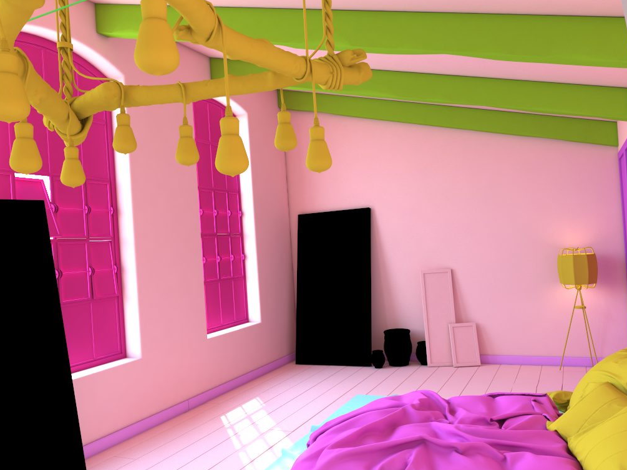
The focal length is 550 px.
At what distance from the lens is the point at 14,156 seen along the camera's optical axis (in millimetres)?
1870

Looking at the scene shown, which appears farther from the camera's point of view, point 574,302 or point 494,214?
point 494,214

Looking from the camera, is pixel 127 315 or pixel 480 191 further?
pixel 480 191

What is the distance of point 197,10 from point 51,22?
3951 mm

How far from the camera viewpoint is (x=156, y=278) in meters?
5.74

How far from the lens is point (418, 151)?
7.67 meters

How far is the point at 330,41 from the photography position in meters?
2.36

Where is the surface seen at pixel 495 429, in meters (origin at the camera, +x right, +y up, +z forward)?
(1.17, -1.25, 3.53)

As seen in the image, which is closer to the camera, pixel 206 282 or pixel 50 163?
pixel 50 163

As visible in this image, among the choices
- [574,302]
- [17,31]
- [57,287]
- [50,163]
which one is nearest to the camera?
[17,31]

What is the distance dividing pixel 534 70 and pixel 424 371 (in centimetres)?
391

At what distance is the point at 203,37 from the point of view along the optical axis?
5.51ft

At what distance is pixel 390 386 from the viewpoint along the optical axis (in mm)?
6461

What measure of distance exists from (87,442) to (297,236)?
4447 mm

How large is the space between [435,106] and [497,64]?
2.50 metres

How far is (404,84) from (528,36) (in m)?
2.28

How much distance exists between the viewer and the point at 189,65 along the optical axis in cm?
650

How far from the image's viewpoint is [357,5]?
13.2 feet

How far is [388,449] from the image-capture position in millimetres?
3409

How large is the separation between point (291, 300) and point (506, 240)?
3.23m

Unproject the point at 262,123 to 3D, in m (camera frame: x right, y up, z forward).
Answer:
(-0.74, 1.60, 7.97)

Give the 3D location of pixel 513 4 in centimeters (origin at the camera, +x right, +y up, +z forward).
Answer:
(126, 145, 349)

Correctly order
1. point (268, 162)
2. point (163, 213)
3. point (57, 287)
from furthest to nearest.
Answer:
1. point (268, 162)
2. point (163, 213)
3. point (57, 287)
